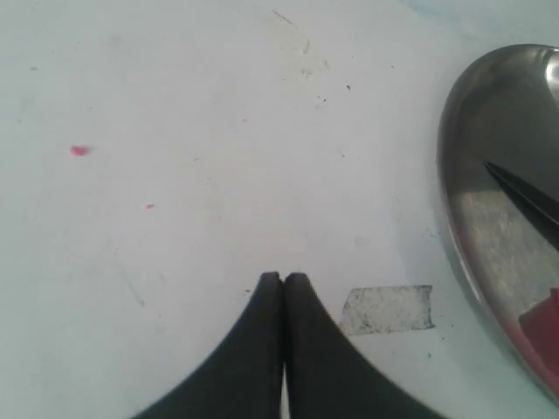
Quick one: the surface at column 160, row 254 or the surface at column 250, row 78, which is farther out from the camera? Tell me briefly.
The surface at column 250, row 78 is further away.
Say the depth of the surface at column 422, row 260. Tell me briefly.
The surface at column 422, row 260 sits about 22.1 cm away.
The surface at column 472, row 243 from the surface at column 222, row 69, distance? Tell me briefly.
That's roughly 16.3 cm.
Which is nearer to us in this shot, the surface at column 450, row 304 or the surface at column 509, row 202? Tell me briefly.
Looks like the surface at column 450, row 304.
Is the surface at column 472, row 243 more distant from the camera than 36 cm? Write 1 for yes and 0 for no.
0
Estimate the camera's range to the surface at column 222, row 69. Tell me briefly.
The depth is 23.3 cm.
I'm wondering how far the surface at column 160, row 254 is from the surface at column 250, row 78. Tell me briefly.
Close to 11.0 cm.
